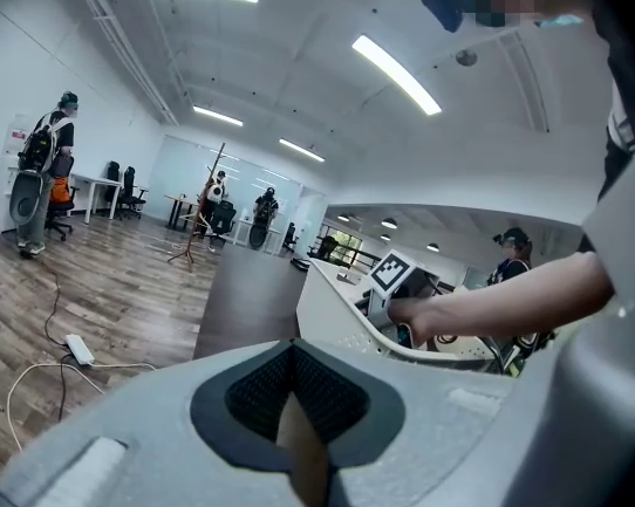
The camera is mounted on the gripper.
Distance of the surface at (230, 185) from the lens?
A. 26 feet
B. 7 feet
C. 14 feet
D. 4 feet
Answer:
C
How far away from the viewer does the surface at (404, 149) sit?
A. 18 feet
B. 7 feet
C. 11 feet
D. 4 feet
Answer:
C
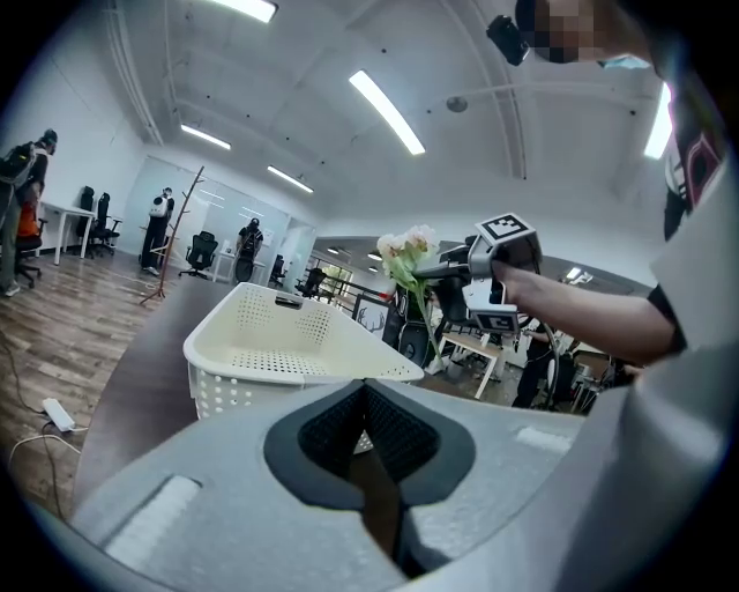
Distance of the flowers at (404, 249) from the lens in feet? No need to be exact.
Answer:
1 foot
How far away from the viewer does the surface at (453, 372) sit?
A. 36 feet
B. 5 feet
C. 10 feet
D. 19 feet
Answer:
C
